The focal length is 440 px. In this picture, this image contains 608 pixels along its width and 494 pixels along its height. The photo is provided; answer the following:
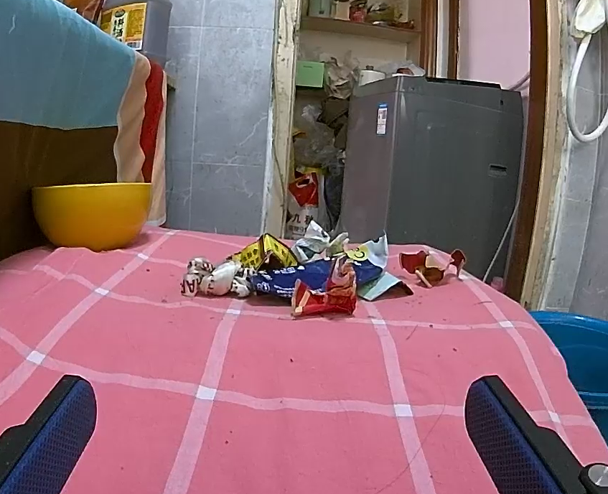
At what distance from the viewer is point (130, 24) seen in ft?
2.18

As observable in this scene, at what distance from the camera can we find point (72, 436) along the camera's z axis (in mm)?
91

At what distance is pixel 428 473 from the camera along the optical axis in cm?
17.6

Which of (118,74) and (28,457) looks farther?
(118,74)

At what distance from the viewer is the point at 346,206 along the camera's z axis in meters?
1.75

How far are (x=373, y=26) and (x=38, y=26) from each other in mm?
2103

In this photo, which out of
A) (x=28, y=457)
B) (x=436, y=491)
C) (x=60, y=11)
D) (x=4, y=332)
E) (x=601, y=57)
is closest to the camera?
(x=28, y=457)

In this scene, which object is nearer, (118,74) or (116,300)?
(116,300)

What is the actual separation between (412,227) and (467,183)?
9.53 inches

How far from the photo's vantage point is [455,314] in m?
0.34

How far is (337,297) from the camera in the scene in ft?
1.07

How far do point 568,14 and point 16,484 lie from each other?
1.29 metres

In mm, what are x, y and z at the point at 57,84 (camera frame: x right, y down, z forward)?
(-234, -158, 353)

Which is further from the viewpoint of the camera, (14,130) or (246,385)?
(14,130)

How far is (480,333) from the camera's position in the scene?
11.99 inches

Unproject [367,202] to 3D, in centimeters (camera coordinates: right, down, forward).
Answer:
(22.0, -15.3, 151.8)

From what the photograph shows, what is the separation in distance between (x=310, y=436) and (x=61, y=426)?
0.14m

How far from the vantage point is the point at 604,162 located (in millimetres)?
944

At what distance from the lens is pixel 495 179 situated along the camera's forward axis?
138.1cm

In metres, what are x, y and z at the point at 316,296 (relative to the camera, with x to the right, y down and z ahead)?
(0.010, 0.038, 0.335)

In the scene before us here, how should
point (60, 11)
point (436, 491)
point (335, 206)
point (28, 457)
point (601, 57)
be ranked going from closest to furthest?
1. point (28, 457)
2. point (436, 491)
3. point (60, 11)
4. point (601, 57)
5. point (335, 206)

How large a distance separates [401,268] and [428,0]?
6.748 feet

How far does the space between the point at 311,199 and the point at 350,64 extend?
75.7cm
